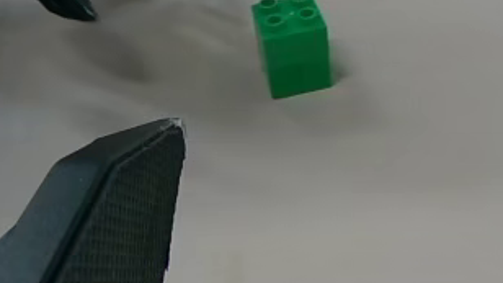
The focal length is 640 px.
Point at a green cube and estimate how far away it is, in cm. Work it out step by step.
Position in the image: (289, 23)
Endpoints: (261, 50), (326, 37)
Apparent size = √((326 − 261)² + (50 − 37)²) = 66 px
True size ≈ 3.3 cm
Depth = focal length × true size ÷ apparent size = 640 × 3.3 ÷ 66 = 32.0 cm
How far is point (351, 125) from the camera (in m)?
0.318
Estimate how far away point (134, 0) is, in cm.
41.6
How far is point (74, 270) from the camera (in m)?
0.063
